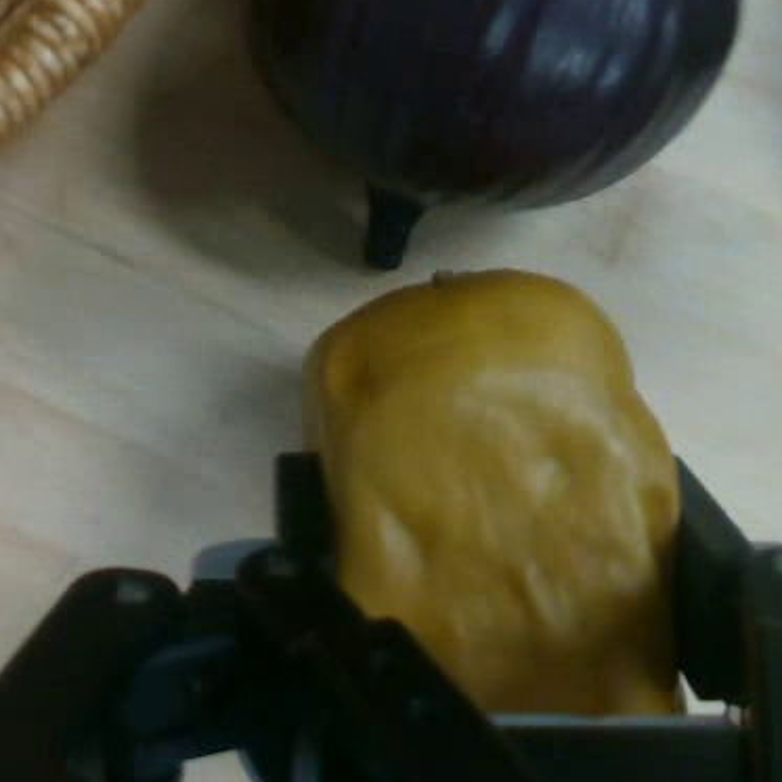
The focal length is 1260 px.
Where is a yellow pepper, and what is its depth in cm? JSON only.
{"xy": [504, 472], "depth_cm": 15.5}
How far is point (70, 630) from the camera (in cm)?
12.3
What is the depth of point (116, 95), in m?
0.25
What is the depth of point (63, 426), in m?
0.24
